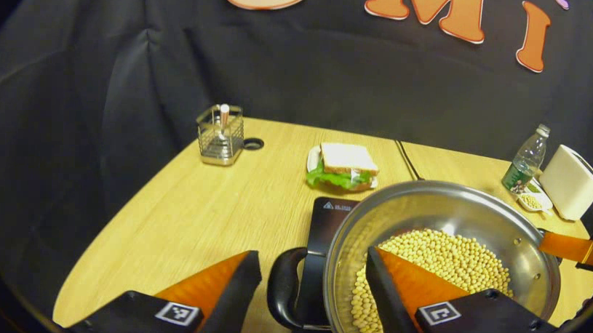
Prompt: How far back from the lens is pixel (436, 130)?
Response: About 61.9 centimeters

Prompt: At which pixel can you see the induction cooktop, and how far away, in centimetres?
Response: (328, 218), 28.8 centimeters

Prompt: Do you see a plate anywhere? (yes/no)
Response: Yes

Prompt: Give a pixel on the tabletop, and its distance along the optical axis in centimetres.
Response: (184, 216), 33.8 centimeters

